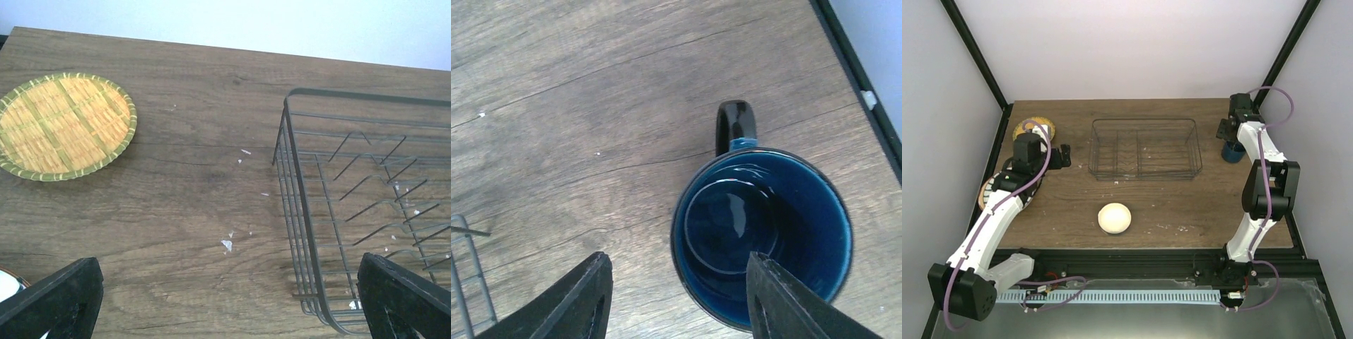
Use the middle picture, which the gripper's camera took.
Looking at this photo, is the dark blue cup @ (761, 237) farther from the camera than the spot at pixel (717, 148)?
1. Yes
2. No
1
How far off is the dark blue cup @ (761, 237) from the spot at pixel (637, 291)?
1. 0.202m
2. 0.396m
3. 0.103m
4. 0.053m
3
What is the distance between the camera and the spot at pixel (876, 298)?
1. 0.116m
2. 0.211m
2
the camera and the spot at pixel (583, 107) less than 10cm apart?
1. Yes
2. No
2
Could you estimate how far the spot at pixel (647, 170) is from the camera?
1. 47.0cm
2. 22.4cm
2
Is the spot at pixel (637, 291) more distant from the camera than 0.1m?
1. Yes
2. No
1
